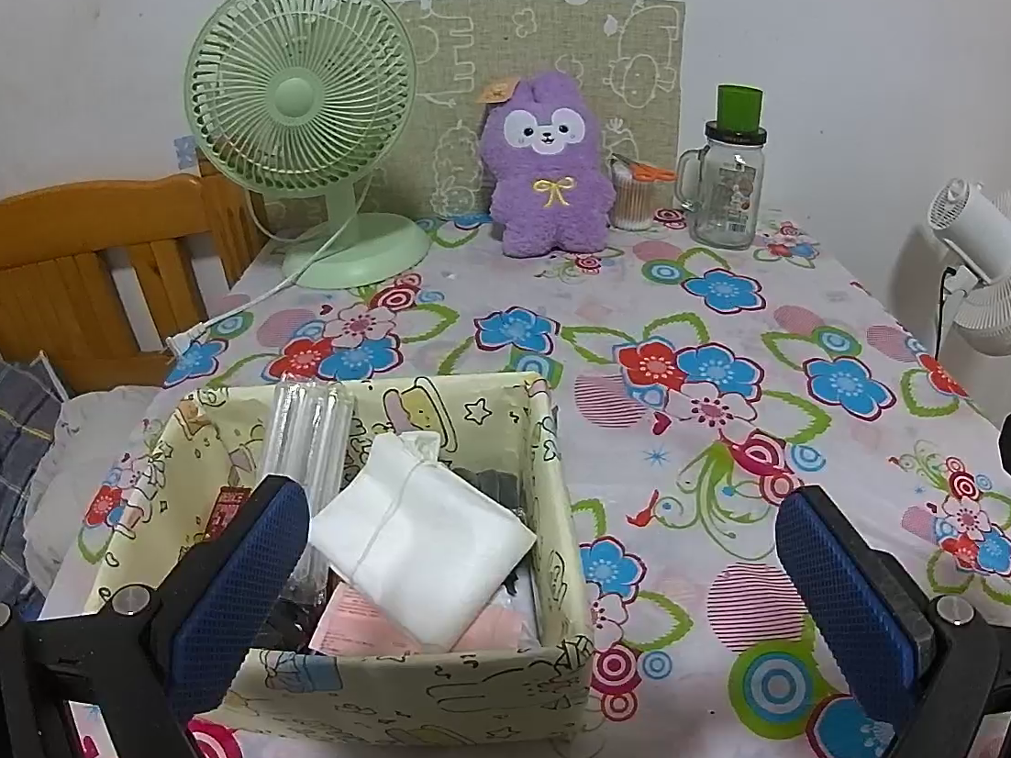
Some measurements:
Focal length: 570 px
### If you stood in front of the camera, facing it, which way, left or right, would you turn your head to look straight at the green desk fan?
right

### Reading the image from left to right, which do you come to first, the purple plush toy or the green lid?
the purple plush toy

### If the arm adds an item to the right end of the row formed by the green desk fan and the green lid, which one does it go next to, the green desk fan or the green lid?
the green lid

